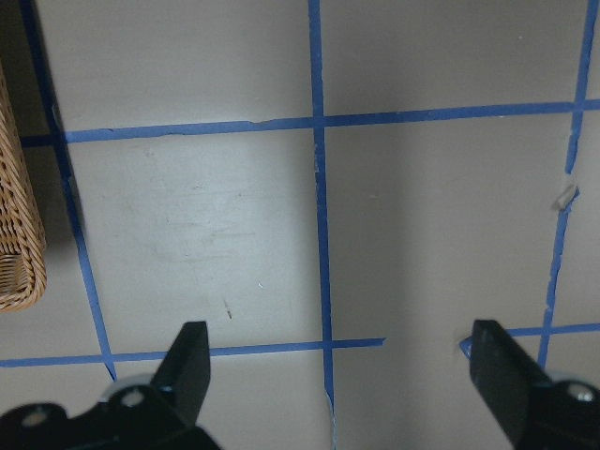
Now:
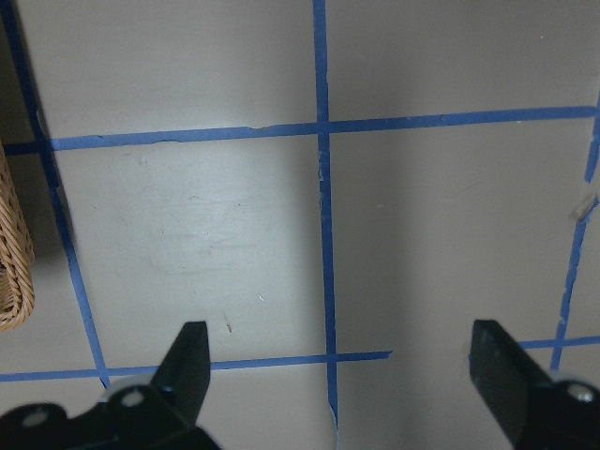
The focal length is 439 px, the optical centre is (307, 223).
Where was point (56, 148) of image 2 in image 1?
[69, 140]
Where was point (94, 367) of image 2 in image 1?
[99, 352]
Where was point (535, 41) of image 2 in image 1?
[515, 41]
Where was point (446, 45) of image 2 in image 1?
[432, 45]
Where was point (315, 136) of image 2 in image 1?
[311, 130]
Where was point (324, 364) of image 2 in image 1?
[321, 350]
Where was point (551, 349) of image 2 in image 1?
[539, 337]
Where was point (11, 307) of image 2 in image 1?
[24, 288]
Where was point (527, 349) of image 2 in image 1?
[517, 338]
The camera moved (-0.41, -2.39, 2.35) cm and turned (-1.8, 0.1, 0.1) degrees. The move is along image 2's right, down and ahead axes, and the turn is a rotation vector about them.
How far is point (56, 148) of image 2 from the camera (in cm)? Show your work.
Match in image 1: (69, 140)
Lens distortion: small
With the camera's turn undone = (69, 140) rotated by (1.8, -0.1, -0.1) degrees = (66, 126)
Parallax in y = 126 - 148 = -22 px
Pixels from centre = 126 - 223 = -97 px
Depth = (focal length * move down - pixels from centre * move ahead) / parallax = (439 * (-2.39) - (-97) * 2.35) / (-22) = (-1049.21 - (-227.95)) / (-22) = -821.26 / (-22) = 37.3 cm
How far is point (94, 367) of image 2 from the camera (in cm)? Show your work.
Match in image 1: (99, 352)
Lens distortion: small
With the camera's turn undone = (99, 352) rotated by (1.8, -0.1, -0.1) degrees = (100, 338)
Parallax in y = 338 - 367 = -29 px
Pixels from centre = 338 - 223 = 115 px
Depth = (focal length * move down - pixels from centre * move ahead) / parallax = (439 * (-2.39) - 115 * 2.35) / (-29) = (-1049.21 - 270.25) / (-29) = -1319.46 / (-29) = 45.5 cm
